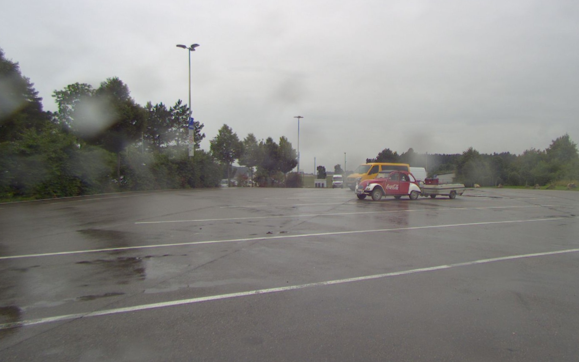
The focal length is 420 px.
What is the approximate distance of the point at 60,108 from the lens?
60.5 metres

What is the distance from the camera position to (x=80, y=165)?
2074cm

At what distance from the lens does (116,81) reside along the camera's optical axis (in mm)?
23969

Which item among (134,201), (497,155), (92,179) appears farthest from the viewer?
(497,155)

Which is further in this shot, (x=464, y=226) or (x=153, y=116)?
(x=153, y=116)

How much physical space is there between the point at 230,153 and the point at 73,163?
17.7 meters

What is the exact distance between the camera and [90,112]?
2225 cm

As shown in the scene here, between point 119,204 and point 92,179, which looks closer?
point 119,204

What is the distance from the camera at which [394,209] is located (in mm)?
21451

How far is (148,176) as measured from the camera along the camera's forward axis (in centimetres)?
2605

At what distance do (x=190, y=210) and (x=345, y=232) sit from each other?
19.2ft

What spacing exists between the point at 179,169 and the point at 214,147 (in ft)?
25.7

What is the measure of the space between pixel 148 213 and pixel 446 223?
28.8 feet

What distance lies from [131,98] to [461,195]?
19140 mm

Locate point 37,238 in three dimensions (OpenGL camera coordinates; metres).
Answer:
(-5.01, -1.10, -8.38)

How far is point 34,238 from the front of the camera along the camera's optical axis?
8344 mm

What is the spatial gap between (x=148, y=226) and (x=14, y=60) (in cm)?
1171

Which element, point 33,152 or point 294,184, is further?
point 294,184

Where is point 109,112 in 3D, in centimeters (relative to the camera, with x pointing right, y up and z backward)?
(-961, 351, -2229)

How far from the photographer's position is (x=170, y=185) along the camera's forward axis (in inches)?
1116

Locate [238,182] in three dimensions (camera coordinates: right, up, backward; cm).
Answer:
(-486, -7, -4017)

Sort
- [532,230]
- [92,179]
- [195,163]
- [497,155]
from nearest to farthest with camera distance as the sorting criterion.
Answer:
[532,230], [92,179], [195,163], [497,155]

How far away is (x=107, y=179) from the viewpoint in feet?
73.7
